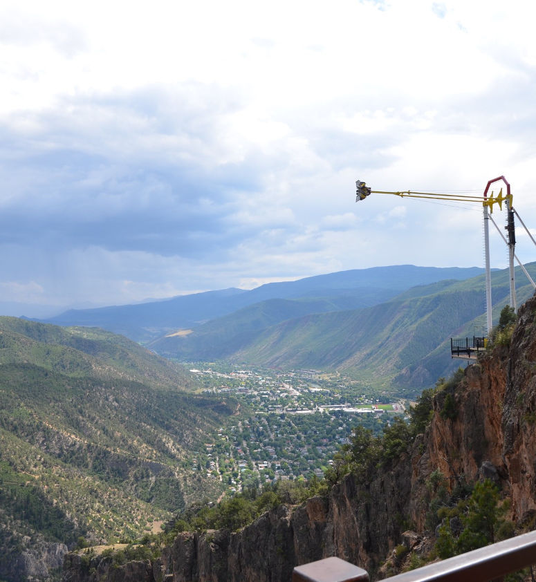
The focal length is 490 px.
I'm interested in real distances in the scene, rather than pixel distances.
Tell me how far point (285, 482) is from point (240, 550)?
17.8 meters

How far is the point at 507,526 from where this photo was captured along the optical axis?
1599 cm

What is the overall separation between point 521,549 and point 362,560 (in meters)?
36.6

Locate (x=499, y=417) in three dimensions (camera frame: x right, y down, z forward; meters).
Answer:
(11.42, 6.26, 24.20)

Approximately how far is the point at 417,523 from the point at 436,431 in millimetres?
5710

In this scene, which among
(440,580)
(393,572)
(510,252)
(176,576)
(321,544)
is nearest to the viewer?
(440,580)

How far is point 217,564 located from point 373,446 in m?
19.7

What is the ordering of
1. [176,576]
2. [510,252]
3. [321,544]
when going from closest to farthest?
[510,252]
[321,544]
[176,576]

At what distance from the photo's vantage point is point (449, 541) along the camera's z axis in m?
16.8

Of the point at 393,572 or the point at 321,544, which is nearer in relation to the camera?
the point at 393,572

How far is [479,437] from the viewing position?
25375 millimetres

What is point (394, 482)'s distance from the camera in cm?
3406

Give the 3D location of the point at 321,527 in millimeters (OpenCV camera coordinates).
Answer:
(4427, 19635, 40812)

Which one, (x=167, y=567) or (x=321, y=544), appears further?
(x=167, y=567)

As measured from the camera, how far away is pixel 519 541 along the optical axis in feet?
9.88

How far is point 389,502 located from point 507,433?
53.4 feet

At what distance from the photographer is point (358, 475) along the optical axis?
3734 centimetres

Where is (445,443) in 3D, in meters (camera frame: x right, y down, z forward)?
(10.04, 8.65, 27.84)

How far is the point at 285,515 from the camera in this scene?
1715 inches

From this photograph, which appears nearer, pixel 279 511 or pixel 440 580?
pixel 440 580

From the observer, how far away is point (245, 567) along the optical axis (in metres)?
44.0

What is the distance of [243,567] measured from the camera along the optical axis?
44.4 m

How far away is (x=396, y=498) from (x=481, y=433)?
10.8 m
